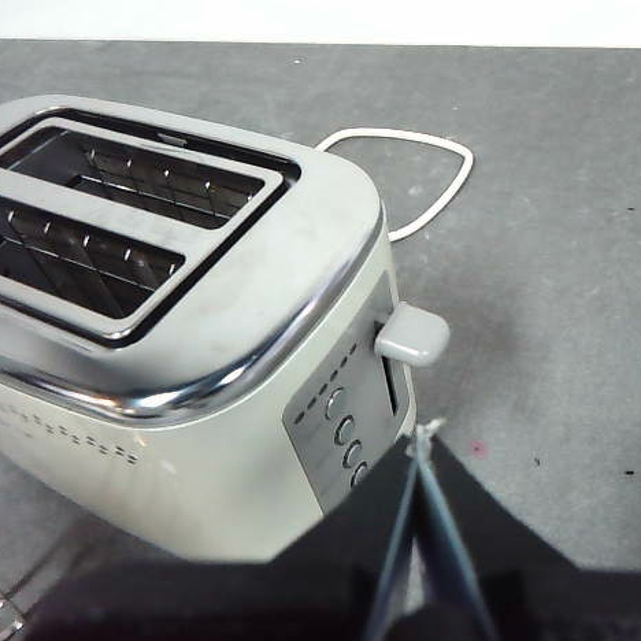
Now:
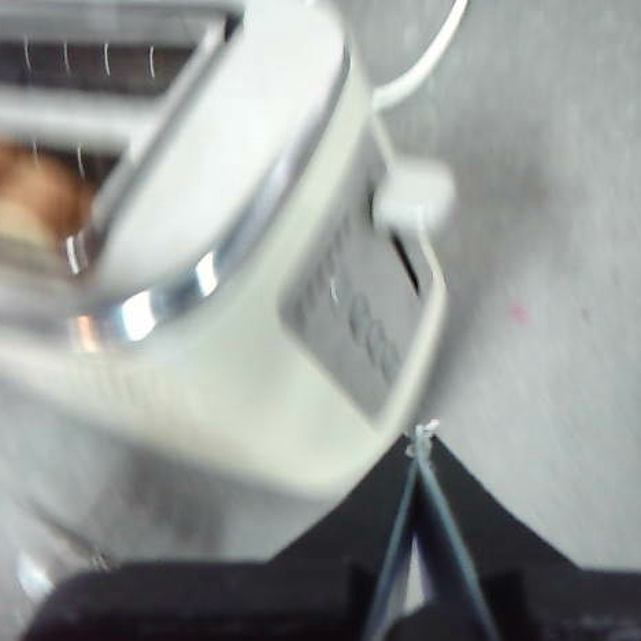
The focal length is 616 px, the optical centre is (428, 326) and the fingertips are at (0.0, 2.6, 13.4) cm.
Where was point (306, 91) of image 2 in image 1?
[344, 240]
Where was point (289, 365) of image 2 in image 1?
[277, 469]
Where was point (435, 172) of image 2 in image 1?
[434, 320]
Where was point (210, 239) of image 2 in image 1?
[242, 353]
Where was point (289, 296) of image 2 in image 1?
[294, 409]
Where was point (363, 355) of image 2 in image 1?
[339, 468]
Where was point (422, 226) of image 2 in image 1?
[415, 363]
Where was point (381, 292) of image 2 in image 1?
[367, 413]
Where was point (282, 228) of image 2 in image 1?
[304, 350]
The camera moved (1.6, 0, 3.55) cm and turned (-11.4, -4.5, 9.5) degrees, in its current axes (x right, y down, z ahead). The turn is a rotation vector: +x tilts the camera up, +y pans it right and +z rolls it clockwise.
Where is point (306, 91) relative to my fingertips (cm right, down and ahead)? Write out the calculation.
Match in image 1: (344, 240)
Lens distortion: small
Without the rotation = (344, 240) rotated by (11.4, 4.5, -9.5) degrees = (366, 124)
Disparity in x = 366 - 306 = 60 px
Pixels from centre = 366 - 428 = -62 px
Depth = (focal length * move right - pixels from centre * move ahead) / disparity = (616 * 1.6 - (-62) * 3.55) / 60 = (985.6 - (-220.1)) / 60 = 1205.7 / 60 = 20.1 cm
Right of the camera = (x - centre x) * depth / focal length = (306 - 428) * 20.1 / 616 = -4.0 cm
Down from the camera = (y - centre y) * depth / focal length = (91 - 326) * 20.1 / 616 = -7.7 cm
From the fingertips = (right, down, depth) - fingertips = (-4.0, -7.7, 20.1) - (0.0, 2.6, 13.4) = (-4.0, -10.3, 6.7) cm
Between the fingers? no
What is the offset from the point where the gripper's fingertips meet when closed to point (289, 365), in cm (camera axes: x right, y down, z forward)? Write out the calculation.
Match in image 1: (277, 469)
Lens distortion: small
Without the rotation = (277, 469) rotated by (11.4, 4.5, -9.5) degrees = (345, 361)
Disparity in x = 345 - 289 = 56 px
Pixels from centre = 345 - 428 = -83 px
Depth = (focal length * move right - pixels from centre * move ahead) / disparity = (616 * 1.6 - (-83) * 3.55) / 56 = (985.6 - (-294.65)) / 56 = 1280.25 / 56 = 22.9 cm
Right of the camera = (x - centre x) * depth / focal length = (289 - 428) * 22.9 / 616 = -5.2 cm
Down from the camera = (y - centre y) * depth / focal length = (365 - 326) * 22.9 / 616 = 1.4 cm
From the fingertips = (right, down, depth) - fingertips = (-5.2, 1.4, 22.9) - (0.0, 2.6, 13.4) = (-5.2, -1.2, 9.5) cm
Between the fingers? no
